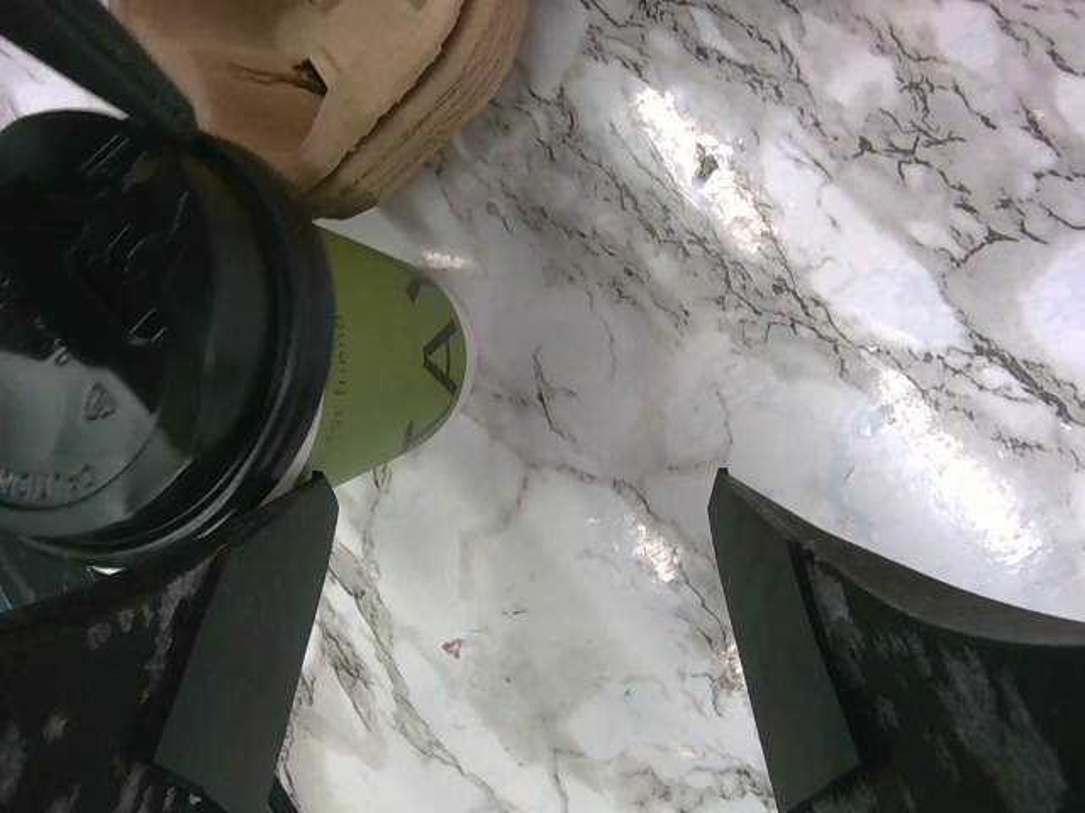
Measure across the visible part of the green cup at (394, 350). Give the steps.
Physical size ~ 5.7 cm
Edge pixels: (386, 461), (401, 260)
Apparent size = sqrt((401 - 386)**2 + (461 - 260)**2) = 202 px
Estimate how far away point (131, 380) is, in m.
0.113
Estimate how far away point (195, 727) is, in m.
0.092
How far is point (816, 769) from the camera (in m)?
0.094
